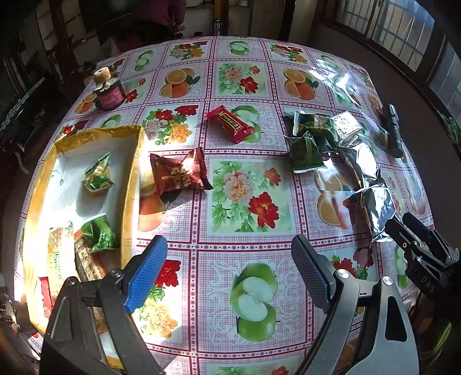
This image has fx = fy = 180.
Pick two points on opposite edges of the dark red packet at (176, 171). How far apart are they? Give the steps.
Physical size ≈ 6.0 cm
Opposite edges: (153, 175), (206, 168)
Size in the image = √((206 - 153)² + (175 - 168)²) = 53 px
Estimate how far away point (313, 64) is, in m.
0.306
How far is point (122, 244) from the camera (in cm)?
13.2
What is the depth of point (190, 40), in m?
0.334
